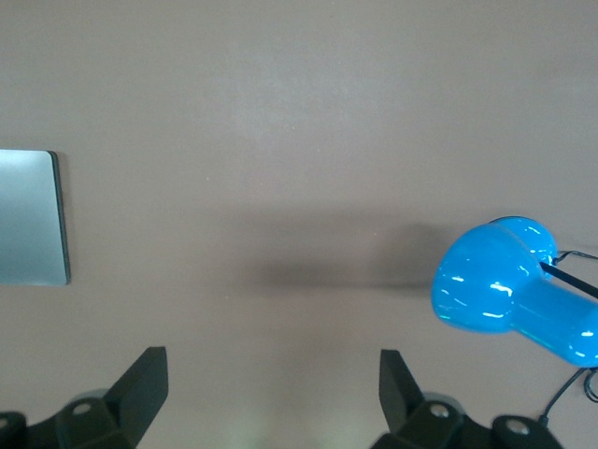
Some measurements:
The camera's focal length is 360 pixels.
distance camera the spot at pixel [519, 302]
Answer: 31.0 centimeters
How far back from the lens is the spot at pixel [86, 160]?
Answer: 53.9 centimeters
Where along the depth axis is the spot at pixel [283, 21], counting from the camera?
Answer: 49.5 centimeters
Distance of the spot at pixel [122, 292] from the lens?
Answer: 58.3 centimeters
